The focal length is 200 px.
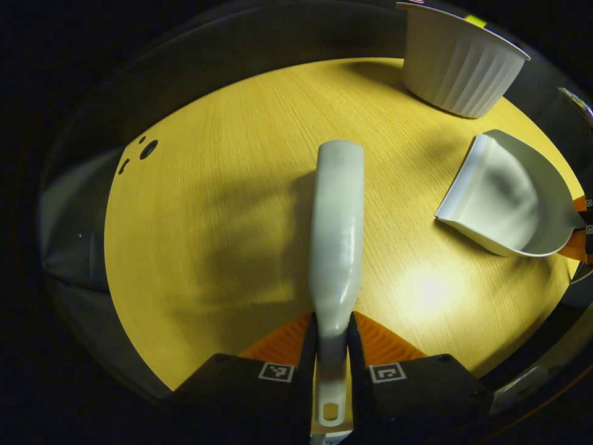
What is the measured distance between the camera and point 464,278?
14.0 centimetres

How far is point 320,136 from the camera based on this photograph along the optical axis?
0.685ft

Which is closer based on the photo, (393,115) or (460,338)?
(460,338)

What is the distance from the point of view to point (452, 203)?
164 mm

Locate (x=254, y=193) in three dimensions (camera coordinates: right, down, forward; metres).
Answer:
(-0.044, -0.033, 0.197)

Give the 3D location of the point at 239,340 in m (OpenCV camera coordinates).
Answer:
(-0.064, 0.132, 0.161)

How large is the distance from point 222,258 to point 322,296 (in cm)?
11.8

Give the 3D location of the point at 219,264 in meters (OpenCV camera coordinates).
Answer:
(-0.078, 0.047, 0.183)

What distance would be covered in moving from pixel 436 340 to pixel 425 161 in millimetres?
230

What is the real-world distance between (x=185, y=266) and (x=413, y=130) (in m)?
0.331

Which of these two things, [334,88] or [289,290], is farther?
[334,88]

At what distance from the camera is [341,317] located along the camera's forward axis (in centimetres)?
10.3

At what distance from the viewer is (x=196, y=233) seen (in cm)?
19.5

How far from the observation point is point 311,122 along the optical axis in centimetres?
21.8

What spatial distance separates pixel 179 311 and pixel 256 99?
0.341m

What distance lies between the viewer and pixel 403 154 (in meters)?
0.189

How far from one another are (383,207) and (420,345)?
168 millimetres

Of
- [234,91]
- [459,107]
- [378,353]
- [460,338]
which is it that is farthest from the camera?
[234,91]

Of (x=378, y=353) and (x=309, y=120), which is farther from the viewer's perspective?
(x=309, y=120)

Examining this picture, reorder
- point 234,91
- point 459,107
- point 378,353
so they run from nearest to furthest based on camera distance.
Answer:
point 378,353, point 459,107, point 234,91

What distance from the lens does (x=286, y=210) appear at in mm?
187

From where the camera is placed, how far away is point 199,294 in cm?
17.9

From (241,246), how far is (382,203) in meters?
0.145
